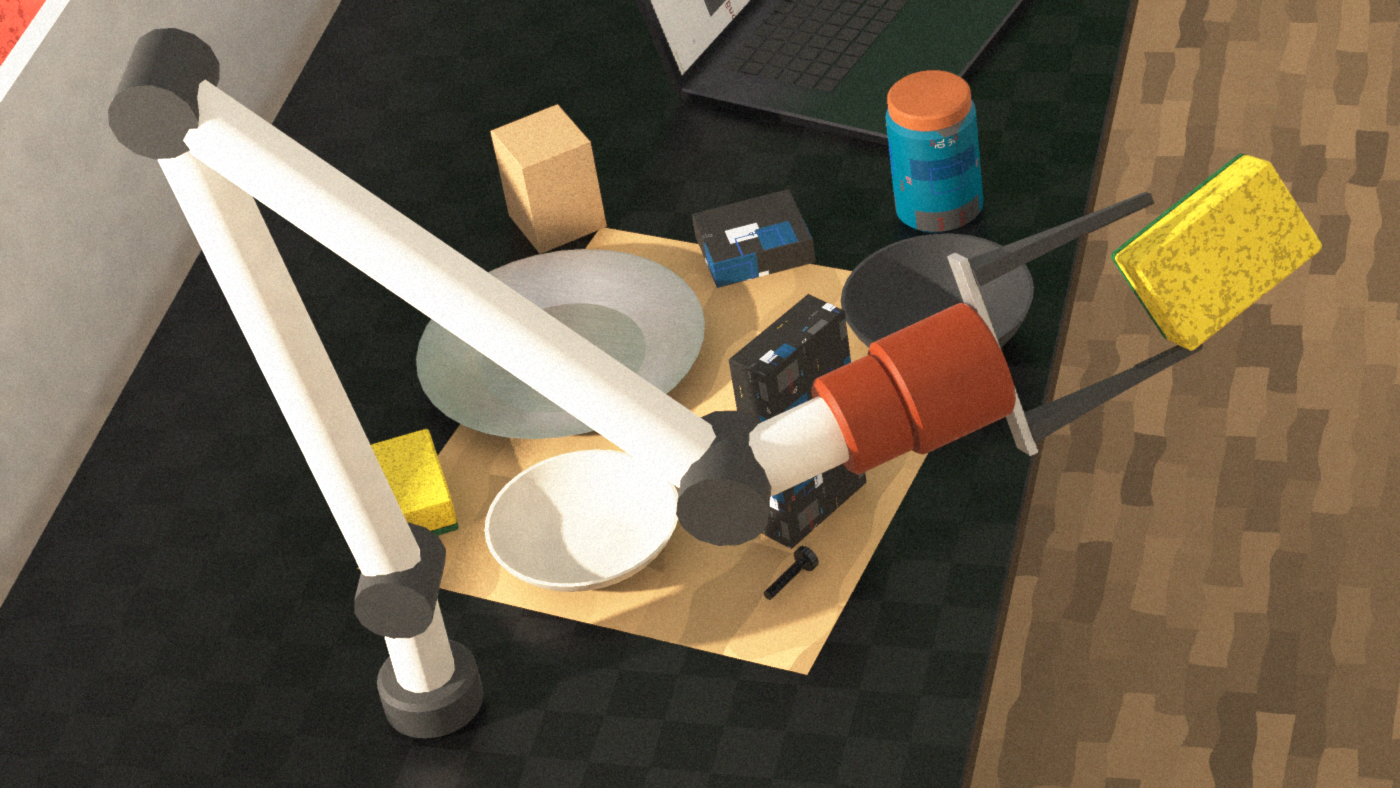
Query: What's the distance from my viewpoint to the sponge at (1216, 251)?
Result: 1.74 meters
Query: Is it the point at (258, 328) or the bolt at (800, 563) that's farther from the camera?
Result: the bolt at (800, 563)
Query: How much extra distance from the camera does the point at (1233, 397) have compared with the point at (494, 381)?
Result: 1.03 meters
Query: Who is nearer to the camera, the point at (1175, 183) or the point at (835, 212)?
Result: the point at (835, 212)
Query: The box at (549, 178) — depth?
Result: 2.41 meters
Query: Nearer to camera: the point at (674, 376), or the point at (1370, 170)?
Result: the point at (674, 376)
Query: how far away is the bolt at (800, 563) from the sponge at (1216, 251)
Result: 0.49 meters
